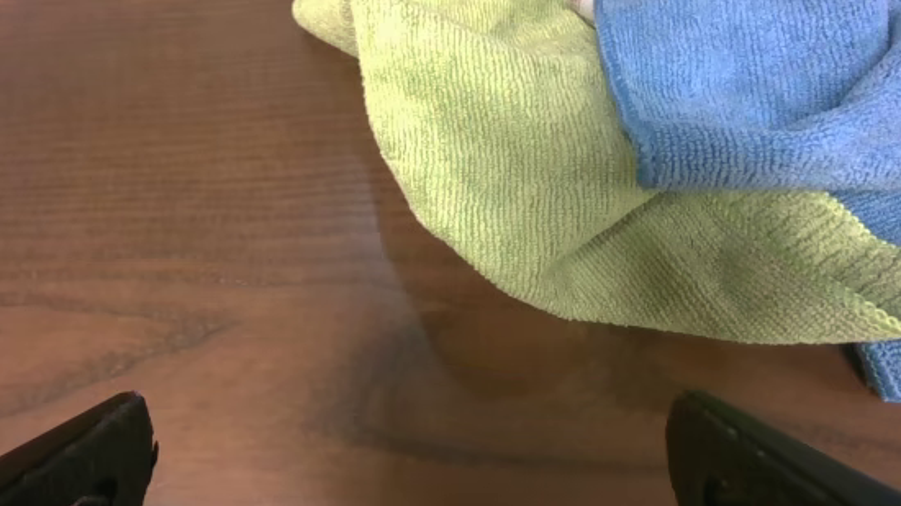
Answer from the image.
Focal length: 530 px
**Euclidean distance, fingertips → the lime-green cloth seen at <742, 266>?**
~127 millimetres

